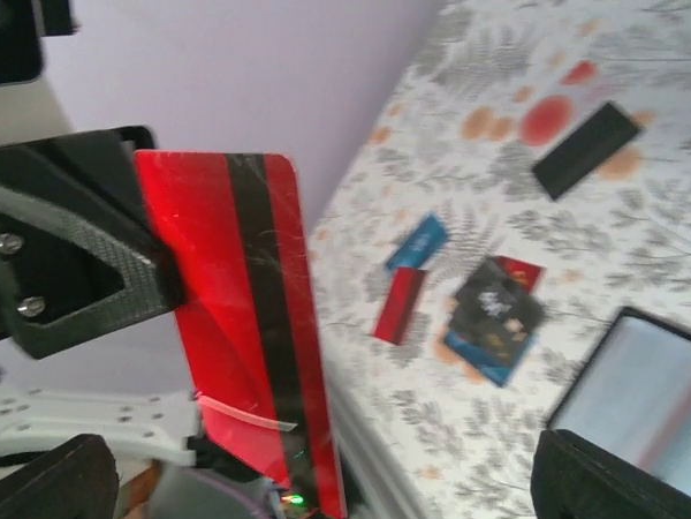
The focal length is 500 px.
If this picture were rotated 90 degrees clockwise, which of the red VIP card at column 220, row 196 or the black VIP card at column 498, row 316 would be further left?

the black VIP card

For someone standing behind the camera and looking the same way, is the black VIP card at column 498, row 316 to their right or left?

right

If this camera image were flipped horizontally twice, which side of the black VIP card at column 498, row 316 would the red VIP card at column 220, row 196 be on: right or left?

left

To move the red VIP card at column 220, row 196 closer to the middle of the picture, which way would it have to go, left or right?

right

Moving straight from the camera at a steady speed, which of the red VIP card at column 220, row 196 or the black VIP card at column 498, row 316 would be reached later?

the black VIP card

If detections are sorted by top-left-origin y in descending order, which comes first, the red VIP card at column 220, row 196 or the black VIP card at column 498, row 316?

the black VIP card

